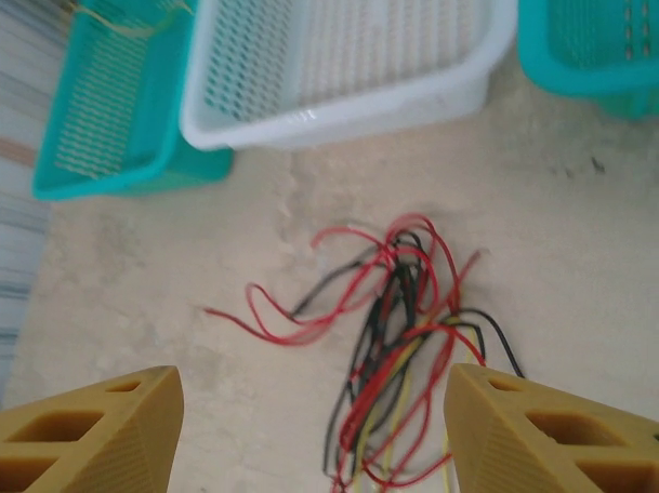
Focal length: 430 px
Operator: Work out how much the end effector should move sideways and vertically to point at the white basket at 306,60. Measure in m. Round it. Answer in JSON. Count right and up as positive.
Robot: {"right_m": -0.01, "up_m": 0.03}
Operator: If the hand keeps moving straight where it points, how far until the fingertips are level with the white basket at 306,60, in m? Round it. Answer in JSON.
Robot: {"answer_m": 0.40}
